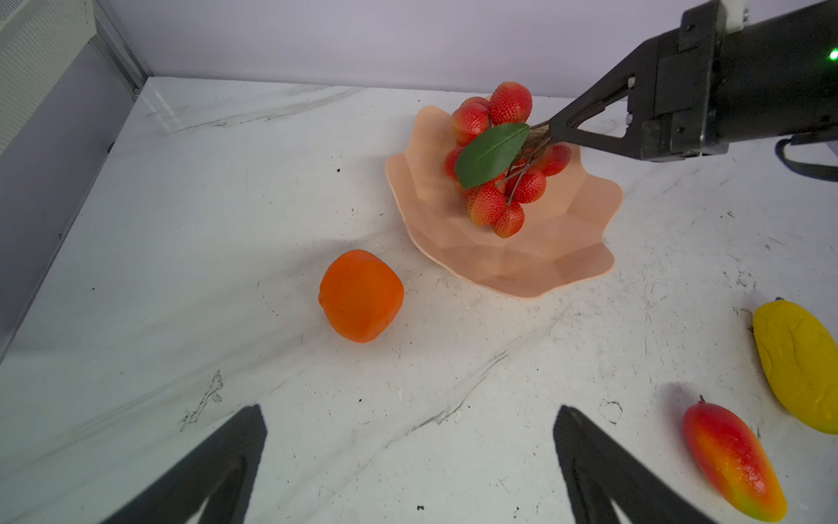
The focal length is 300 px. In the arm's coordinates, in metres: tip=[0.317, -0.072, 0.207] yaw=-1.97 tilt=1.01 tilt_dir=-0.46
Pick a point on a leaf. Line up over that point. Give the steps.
Leaf: at (487, 155)
Spot straight below the gripper: (389, 441)
Offset right in the picture ~ 0.075 m
Offset up in the picture ~ 0.202 m
Picture right, in the arm's axes = (cos(yaw), sin(yaw)) = (cos(-1.97), sin(-1.97)) = (-0.389, -0.921)
Picture up, in the arm's axes = (-sin(yaw), cos(yaw)) = (0.921, -0.389)
Move = offset right * picture right + offset up * picture up = 0.075 * (-0.389, -0.921) + 0.202 * (0.921, -0.389) = (0.157, -0.148) m
Target = tip + move = (0.317, -0.072) + (0.157, -0.148) = (0.474, -0.220) m
Length of the move = sqrt(0.157**2 + (-0.148)**2) = 0.216 m
Already lined up (within 0.02 m)? 0.216 >= 0.02, so no
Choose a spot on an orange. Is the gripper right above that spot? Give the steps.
Orange: at (362, 290)
Spot straight below the gripper: (389, 441)
Offset right in the picture ~ -0.028 m
Offset up in the picture ~ 0.100 m
Picture right, in the arm's axes = (cos(yaw), sin(yaw)) = (cos(-1.97), sin(-1.97)) = (-0.389, -0.921)
Picture up, in the arm's axes = (-sin(yaw), cos(yaw)) = (0.921, -0.389)
Move = offset right * picture right + offset up * picture up = -0.028 * (-0.389, -0.921) + 0.100 * (0.921, -0.389) = (0.103, -0.013) m
Target = tip + move = (0.317, -0.072) + (0.103, -0.013) = (0.420, -0.085) m
Length of the move = sqrt(0.103**2 + (-0.013)**2) = 0.104 m
Lined up (within 0.02 m)? 0.104 >= 0.02, so no
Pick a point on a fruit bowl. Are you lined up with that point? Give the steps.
Fruit bowl: at (557, 253)
Spot straight below the gripper: (389, 441)
Offset right in the picture ~ 0.174 m
Offset up in the picture ~ 0.161 m
Picture right, in the arm's axes = (cos(yaw), sin(yaw)) = (cos(-1.97), sin(-1.97)) = (-0.389, -0.921)
Picture up, in the arm's axes = (-sin(yaw), cos(yaw)) = (0.921, -0.389)
Move = offset right * picture right + offset up * picture up = 0.174 * (-0.389, -0.921) + 0.161 * (0.921, -0.389) = (0.081, -0.223) m
Target = tip + move = (0.317, -0.072) + (0.081, -0.223) = (0.398, -0.295) m
Length of the move = sqrt(0.081**2 + (-0.223)**2) = 0.237 m
Lined up (within 0.02 m)? 0.237 >= 0.02, so no
